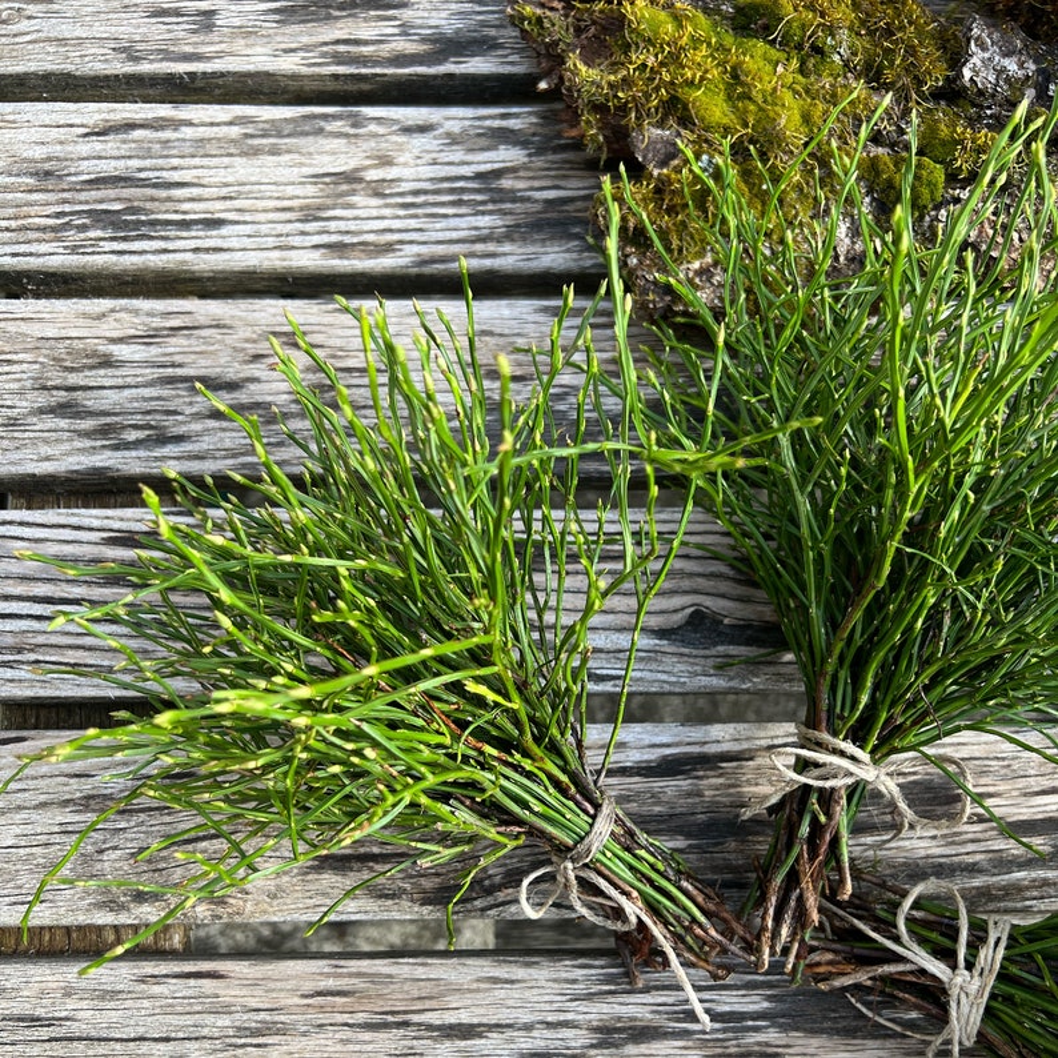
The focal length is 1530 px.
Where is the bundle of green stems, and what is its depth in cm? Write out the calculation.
Position in the image: (395, 630)
Endpoints: (91, 966), (629, 353)
Span in pixels = √((629 - 91)² + (966 - 353)²) = 816 px
Actual span ≈ 20.8 cm
Depth = focal length · actual span / span in pixels = 1530 · 20.8 / 816 = 39.0 cm
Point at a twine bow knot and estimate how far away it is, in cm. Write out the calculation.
Position in the image: (604, 897)
Endpoints: (553, 854), (710, 1025)
Span in pixels = √((710 - 553)² + (1025 - 854)²) = 232 px
Actual span ≈ 6.3 cm
Depth = focal length · actual span / span in pixels = 1530 · 6.3 / 232 = 41.5 cm
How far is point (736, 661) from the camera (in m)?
0.459
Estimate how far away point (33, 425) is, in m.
0.484
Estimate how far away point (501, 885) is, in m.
0.461
